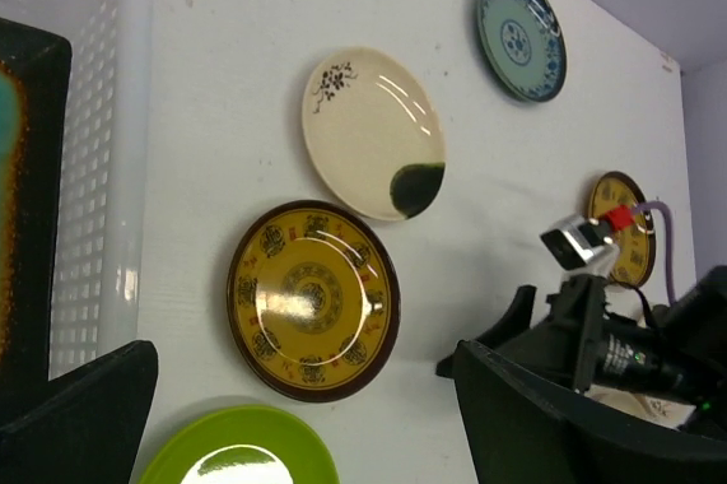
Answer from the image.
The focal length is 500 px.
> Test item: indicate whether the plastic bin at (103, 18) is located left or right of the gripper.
left
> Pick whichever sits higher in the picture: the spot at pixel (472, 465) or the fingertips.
the fingertips
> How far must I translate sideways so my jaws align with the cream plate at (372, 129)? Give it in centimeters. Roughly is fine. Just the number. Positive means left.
-5
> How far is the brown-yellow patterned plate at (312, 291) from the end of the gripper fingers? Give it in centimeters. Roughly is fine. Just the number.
23
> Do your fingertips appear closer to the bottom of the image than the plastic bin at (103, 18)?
yes
